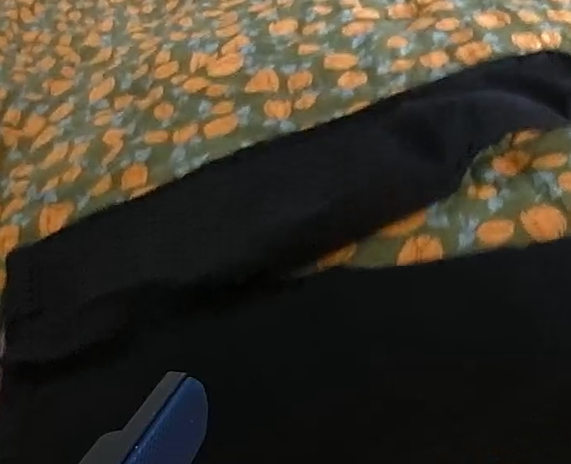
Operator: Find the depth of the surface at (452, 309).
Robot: 0.330 meters.
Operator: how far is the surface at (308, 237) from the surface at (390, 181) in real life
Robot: 0.082 meters.
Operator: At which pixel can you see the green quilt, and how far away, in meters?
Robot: (272, 28), 0.748 meters
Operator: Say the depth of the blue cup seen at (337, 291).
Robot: Blue cup not visible.
